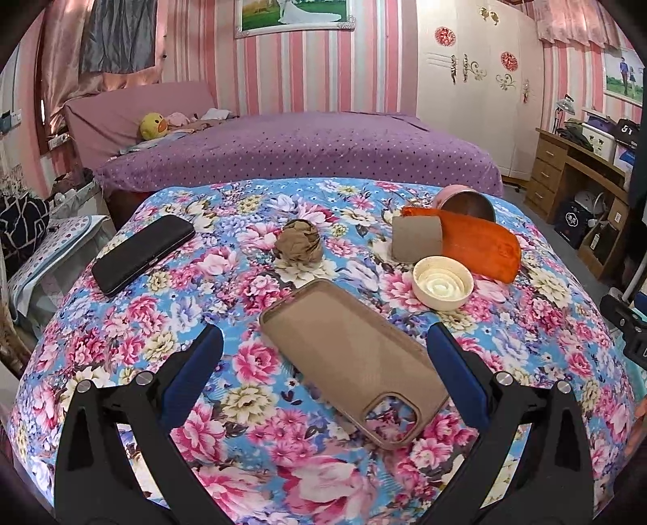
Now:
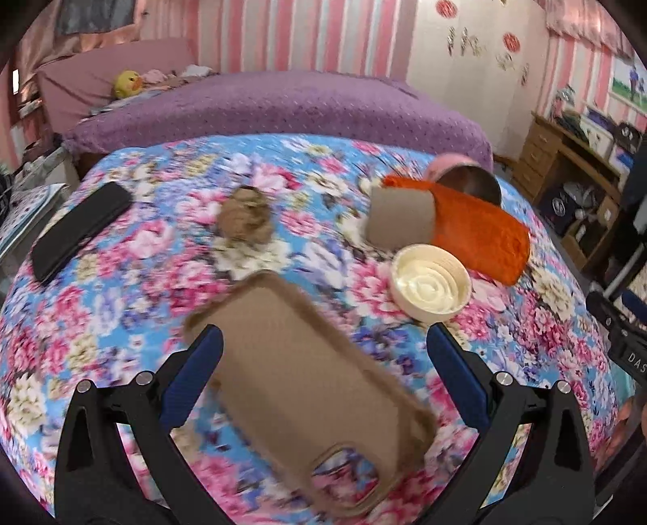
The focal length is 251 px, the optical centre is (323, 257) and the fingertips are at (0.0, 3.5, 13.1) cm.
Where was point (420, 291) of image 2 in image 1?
[435, 290]
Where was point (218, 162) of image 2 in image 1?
[266, 201]
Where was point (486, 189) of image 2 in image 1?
[482, 209]
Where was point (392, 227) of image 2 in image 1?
[411, 246]
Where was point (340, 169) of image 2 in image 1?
[367, 204]
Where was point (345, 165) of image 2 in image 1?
[371, 201]
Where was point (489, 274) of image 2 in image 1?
[490, 276]
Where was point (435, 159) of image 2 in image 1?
[442, 190]
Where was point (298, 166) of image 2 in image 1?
[333, 204]
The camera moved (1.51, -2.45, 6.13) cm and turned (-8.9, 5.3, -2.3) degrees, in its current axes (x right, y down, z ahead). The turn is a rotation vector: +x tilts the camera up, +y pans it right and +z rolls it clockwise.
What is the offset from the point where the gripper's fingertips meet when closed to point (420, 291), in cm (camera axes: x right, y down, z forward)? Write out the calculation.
Same point in image 1: (435, 290)
Lens distortion: small
Corrected for the turn = (435, 290) rotated by (8.9, -5.3, 2.3) degrees = (407, 254)
Disparity in y = 254 - 291 = -37 px
Pixels from centre = 254 - 257 = -3 px
Depth = (focal length × move down - pixels from centre × move ahead) / disparity = (251 × (-2.45) - (-3) × 6.13) / (-37) = (-614.95 - (-18.39)) / (-37) = -596.56 / (-37) = 16.1 cm
Right of the camera ≈ 6.6 cm
Down from the camera ≈ 2.4 cm
From the fingertips = (right, down, depth) - fingertips = (6.6, 2.4, 16.1) - (0.0, 3.5, 13.1) = (6.6, -1.1, 3.0) cm
Would the fingertips close on that exact spot? no
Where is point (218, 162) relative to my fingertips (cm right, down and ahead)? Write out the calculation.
Same point in image 1: (266, 201)
Lens distortion: too large to triangulate
Depth ≈ 27.2 cm
Right of the camera ≈ -12.8 cm
Down from the camera ≈ -11.6 cm
From the fingertips = (right, down, depth) - fingertips = (-12.8, -11.6, 27.2) - (0.0, 3.5, 13.1) = (-12.8, -15.1, 14.1) cm
Would the fingertips close on that exact spot? no
